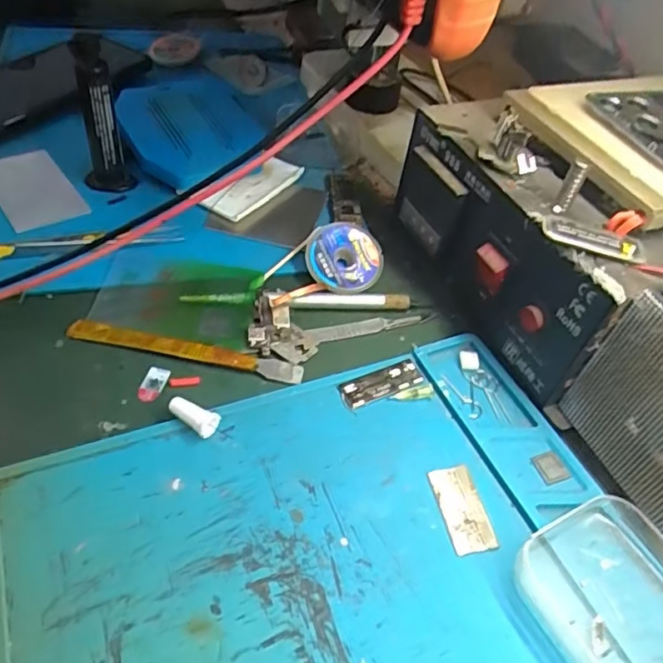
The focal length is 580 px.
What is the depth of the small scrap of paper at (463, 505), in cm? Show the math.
Edge pixels: (447, 467), (479, 552)
True span across the view ≈ 4.0 cm
Apparent span = √((479 − 447)² + (552 − 467)²) = 91 px
Distance from the camera = focal length × true span ÷ apparent span = 580 × 4.0 ÷ 91 = 25.5 cm
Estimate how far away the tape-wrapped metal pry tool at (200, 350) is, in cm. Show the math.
Edge pixels: (69, 326), (303, 375)
True span across the view ≈ 12.2 cm
Apparent span = √((303 − 69)² + (375 − 326)²) = 239 px
Distance from the camera = focal length × true span ÷ apparent span = 580 × 12.2 ÷ 239 = 29.6 cm
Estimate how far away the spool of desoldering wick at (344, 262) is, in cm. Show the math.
Edge pixels: (304, 257), (383, 257)
True span across the view ≈ 4.7 cm
Apparent span = 383 − 304 = 79 px
Distance from the camera = focal length × true span ÷ apparent span = 580 × 4.7 ÷ 79 = 34.5 cm
